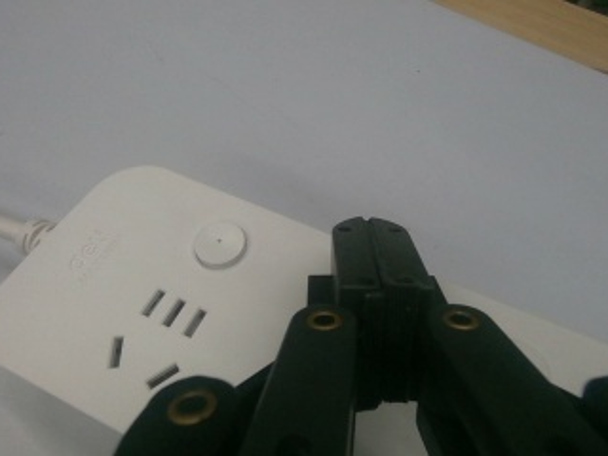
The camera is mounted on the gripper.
Which has the lower depth value, the white power strip located at (x=111, y=285) or the surface at (x=529, y=52)?
Answer:
the white power strip located at (x=111, y=285)
What's the additional depth of the surface at (x=540, y=249) compared with the round button located at (x=221, y=246)? I need it in inches.
Answer:
roughly 1.5 inches
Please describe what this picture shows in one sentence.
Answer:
A dark robotic gripper is positioned above a white power strip that rests on a pale surface.
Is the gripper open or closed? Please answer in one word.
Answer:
Closed
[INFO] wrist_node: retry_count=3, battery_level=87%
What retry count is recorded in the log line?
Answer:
The retry count is 3.
Estimate how far from the lens the surface at (x=76, y=428) is. I need it in inches.
Answer:
roughly 4.7 inches
Guess how far the surface at (x=567, y=107) is from the lens. I need it in inches.
Answer:
roughly 7.6 inches
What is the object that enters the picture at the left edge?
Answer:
It is a white power cord.
